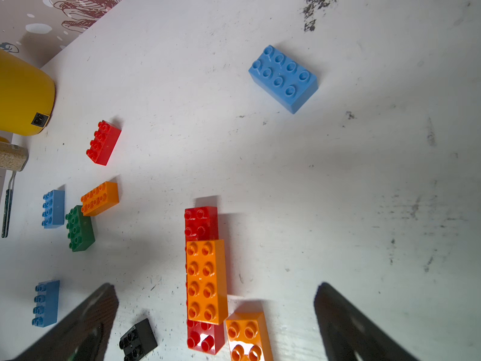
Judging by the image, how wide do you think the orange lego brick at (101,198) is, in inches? 1.4 inches
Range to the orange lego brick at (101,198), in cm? 30.4 centimeters
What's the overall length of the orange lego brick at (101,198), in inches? 2.6 inches
